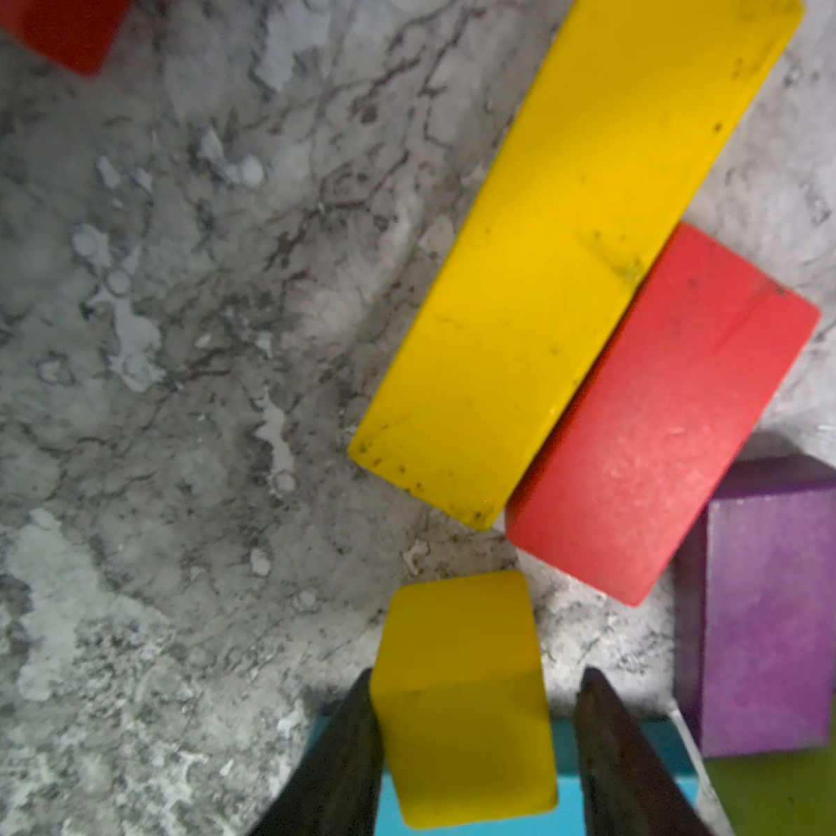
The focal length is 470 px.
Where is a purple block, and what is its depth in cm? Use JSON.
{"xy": [761, 609], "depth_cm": 9.0}
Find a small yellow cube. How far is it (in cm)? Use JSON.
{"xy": [462, 694], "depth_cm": 7.7}
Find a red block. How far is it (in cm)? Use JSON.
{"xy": [657, 414], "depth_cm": 7.9}
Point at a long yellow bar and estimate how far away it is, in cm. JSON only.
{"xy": [571, 246], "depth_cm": 7.1}
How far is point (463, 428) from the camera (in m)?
0.08
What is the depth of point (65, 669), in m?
0.11
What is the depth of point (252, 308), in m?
0.09
